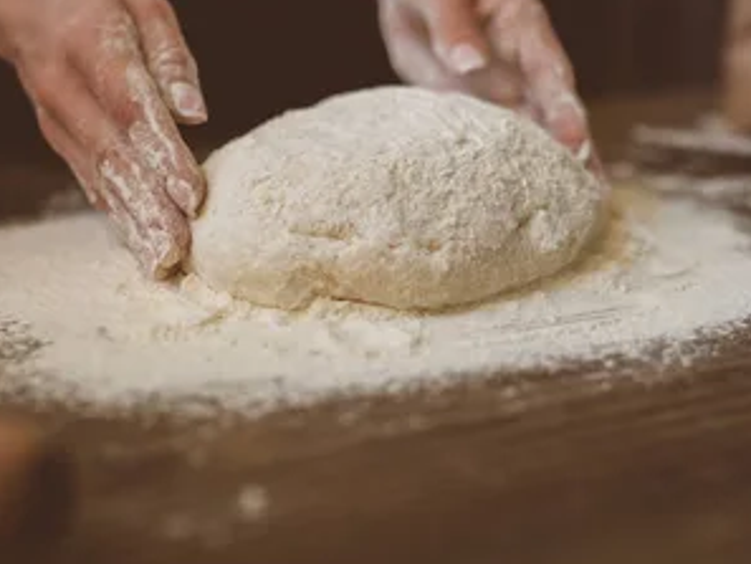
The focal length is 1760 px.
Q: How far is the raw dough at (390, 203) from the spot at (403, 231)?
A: About 1.8 centimetres.
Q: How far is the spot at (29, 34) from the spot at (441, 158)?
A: About 24.2 centimetres.
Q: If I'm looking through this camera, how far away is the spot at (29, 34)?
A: About 94.5 centimetres.
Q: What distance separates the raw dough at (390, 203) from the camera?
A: About 85.6 centimetres.
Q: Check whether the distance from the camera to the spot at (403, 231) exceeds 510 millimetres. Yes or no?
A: Yes.
